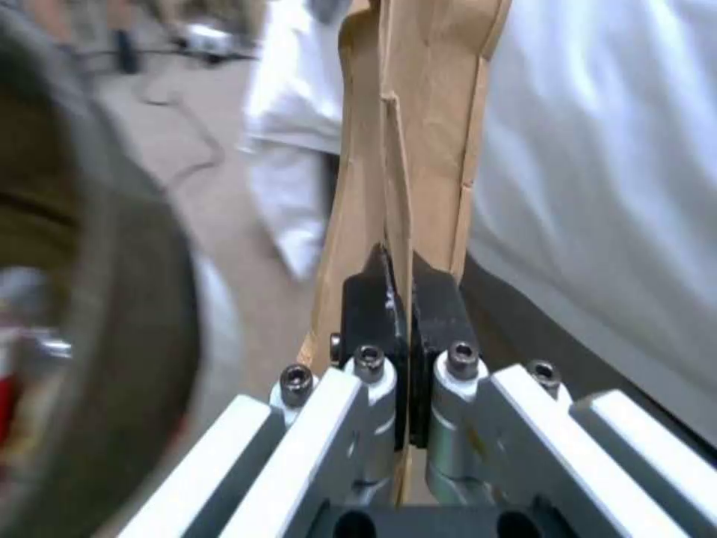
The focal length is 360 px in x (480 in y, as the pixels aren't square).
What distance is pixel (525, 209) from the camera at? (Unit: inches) 14.2 inches
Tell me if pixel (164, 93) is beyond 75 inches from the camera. nope
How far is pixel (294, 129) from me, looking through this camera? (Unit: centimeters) 71.4 centimeters
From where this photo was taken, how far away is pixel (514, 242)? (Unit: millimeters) 383 millimeters
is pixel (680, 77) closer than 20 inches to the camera yep
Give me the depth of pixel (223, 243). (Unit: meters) 0.864 meters
